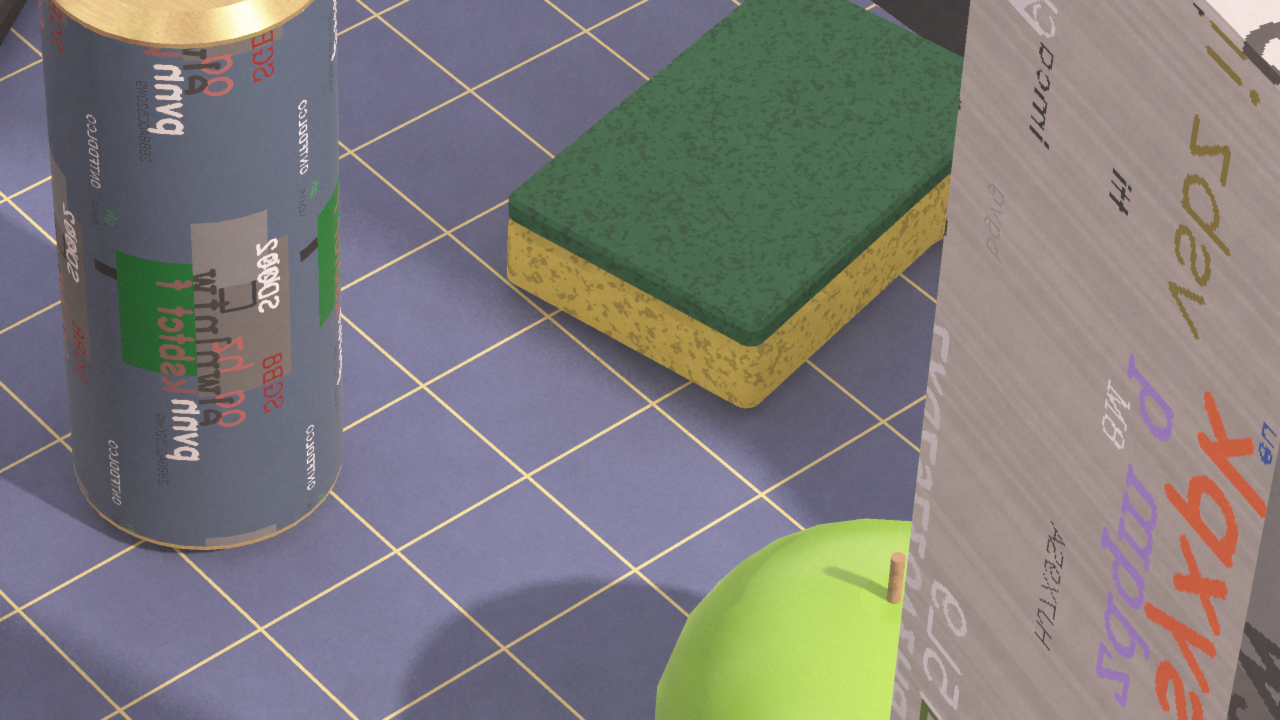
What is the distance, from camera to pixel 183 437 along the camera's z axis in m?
0.822

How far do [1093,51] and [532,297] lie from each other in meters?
0.398

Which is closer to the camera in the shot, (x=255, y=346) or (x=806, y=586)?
(x=806, y=586)

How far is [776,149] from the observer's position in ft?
2.966

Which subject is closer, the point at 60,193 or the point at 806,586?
the point at 806,586

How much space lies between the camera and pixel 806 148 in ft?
2.968

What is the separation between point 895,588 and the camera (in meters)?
0.741

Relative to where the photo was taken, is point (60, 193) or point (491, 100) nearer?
point (60, 193)

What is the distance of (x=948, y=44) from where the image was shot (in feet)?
7.680

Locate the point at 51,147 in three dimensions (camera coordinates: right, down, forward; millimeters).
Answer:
(-107, -39, 796)

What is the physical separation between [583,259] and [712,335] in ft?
0.109

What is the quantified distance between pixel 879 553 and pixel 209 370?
137 mm

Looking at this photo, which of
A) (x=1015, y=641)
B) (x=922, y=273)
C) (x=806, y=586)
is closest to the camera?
(x=1015, y=641)

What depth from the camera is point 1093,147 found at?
52.2 centimetres

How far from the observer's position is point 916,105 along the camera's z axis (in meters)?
0.916

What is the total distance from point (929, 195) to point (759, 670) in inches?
7.52

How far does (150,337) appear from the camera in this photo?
2.643ft

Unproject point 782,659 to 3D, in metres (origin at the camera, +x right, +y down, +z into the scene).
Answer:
(0.024, 0.051, 0.740)

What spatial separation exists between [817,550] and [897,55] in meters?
0.198

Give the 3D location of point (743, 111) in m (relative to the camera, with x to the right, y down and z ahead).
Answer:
(0.022, -0.052, 0.913)

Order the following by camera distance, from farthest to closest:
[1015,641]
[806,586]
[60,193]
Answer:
[60,193]
[806,586]
[1015,641]

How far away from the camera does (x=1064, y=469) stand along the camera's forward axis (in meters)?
0.555

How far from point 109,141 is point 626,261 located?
13.8cm
